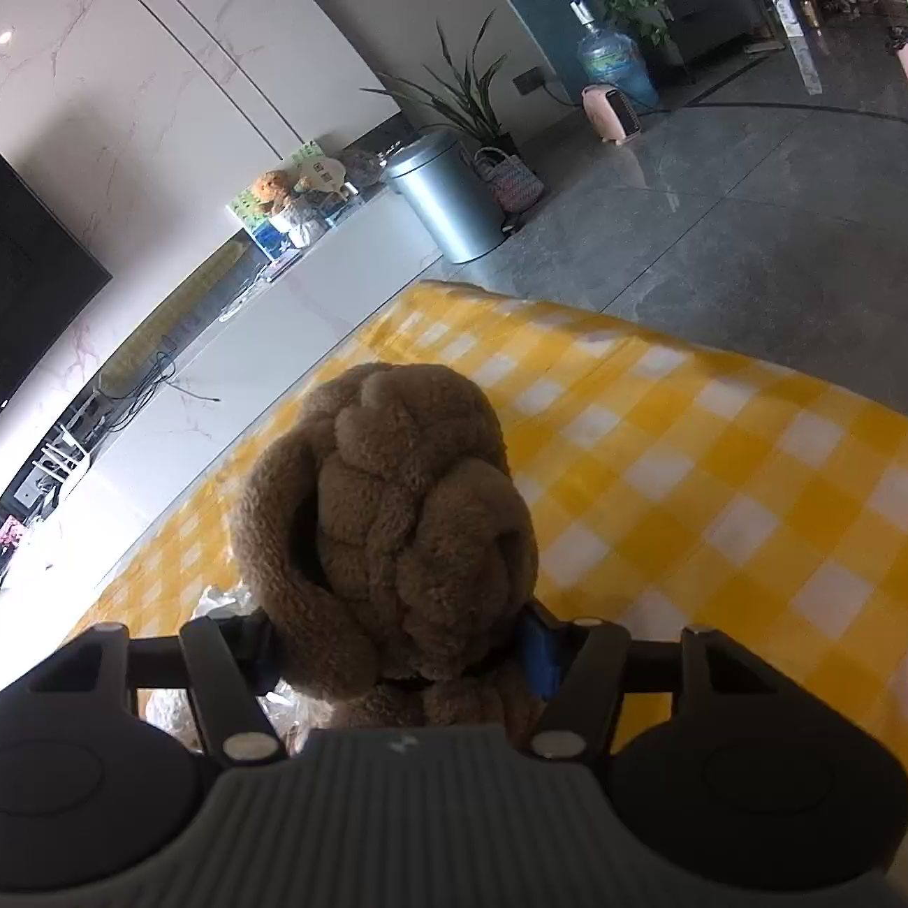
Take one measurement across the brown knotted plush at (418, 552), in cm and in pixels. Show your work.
True span ≈ 6.6 cm
Edges: (234, 559), (537, 548)
Apparent span = sqrt((537 - 234)^2 + (559 - 548)^2) = 303 px
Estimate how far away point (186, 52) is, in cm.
122.6
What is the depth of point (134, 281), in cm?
153.8
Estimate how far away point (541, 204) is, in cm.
153.1
